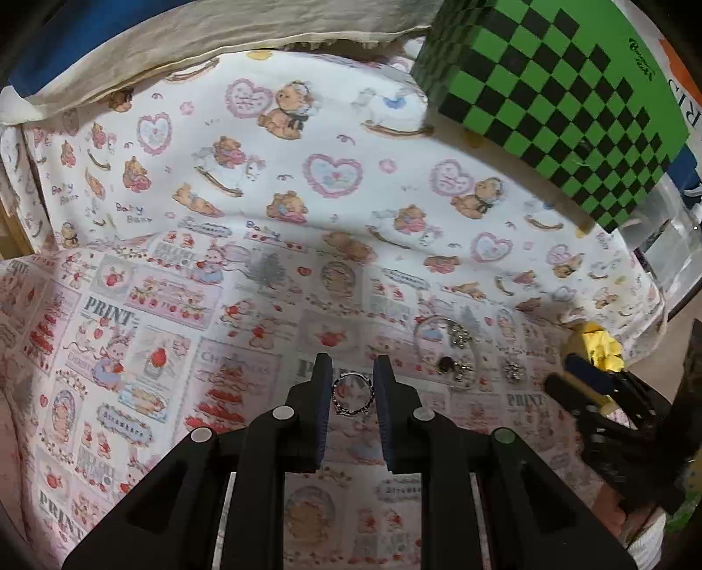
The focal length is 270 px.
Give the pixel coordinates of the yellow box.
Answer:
(599,344)

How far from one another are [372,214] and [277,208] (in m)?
0.067

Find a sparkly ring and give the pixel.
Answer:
(513, 371)

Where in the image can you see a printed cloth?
(263, 184)

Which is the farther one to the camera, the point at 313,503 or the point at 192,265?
the point at 192,265

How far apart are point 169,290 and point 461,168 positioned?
210 millimetres

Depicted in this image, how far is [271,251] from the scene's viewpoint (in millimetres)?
205

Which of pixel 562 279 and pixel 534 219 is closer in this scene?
pixel 534 219

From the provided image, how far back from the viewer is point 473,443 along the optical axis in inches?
2.58

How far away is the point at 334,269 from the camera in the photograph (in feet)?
0.695

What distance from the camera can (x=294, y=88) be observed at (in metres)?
0.114

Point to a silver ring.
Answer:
(352, 391)

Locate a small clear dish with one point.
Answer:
(446, 351)

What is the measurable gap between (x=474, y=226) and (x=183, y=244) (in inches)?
8.84

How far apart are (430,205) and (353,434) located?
152 mm

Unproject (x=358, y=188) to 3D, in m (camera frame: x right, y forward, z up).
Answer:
(0.006, 0.163, 0.067)

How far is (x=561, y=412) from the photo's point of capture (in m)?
0.196

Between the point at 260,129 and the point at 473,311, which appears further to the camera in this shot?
the point at 473,311

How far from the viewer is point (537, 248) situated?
0.184 metres

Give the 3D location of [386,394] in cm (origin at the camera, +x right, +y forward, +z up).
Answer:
(1.3, 8.9, -3.6)

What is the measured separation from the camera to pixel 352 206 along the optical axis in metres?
0.175

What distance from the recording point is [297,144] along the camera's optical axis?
141 millimetres
